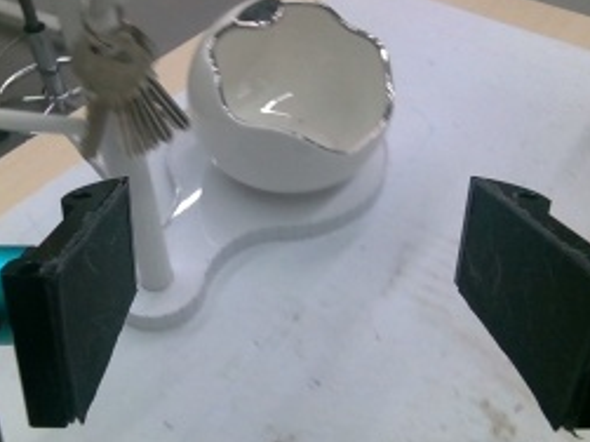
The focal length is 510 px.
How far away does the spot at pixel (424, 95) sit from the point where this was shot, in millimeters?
Maybe 469 millimeters.
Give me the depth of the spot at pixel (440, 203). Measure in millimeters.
Estimated at 379 millimeters.
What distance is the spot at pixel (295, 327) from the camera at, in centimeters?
About 30.1 centimeters from the camera.
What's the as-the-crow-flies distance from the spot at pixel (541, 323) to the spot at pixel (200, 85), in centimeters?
About 25.2 centimeters.
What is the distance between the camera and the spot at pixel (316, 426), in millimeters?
Close to 265 millimeters.
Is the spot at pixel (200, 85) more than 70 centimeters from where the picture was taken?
no
